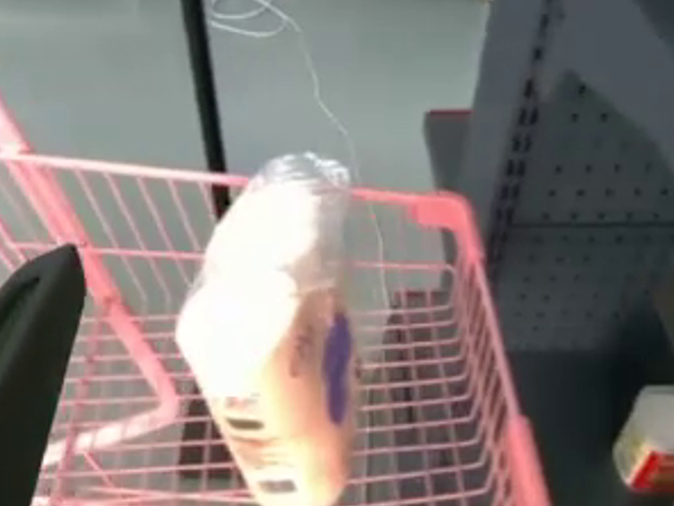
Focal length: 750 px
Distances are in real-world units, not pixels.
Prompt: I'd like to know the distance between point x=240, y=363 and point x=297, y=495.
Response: Around 143 mm

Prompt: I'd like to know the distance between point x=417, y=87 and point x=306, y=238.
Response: Around 1674 mm

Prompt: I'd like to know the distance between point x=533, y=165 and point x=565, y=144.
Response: Around 29 mm

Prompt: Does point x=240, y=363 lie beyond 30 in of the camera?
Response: No

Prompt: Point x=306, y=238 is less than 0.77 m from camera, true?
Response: Yes

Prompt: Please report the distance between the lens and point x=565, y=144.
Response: Around 607 mm

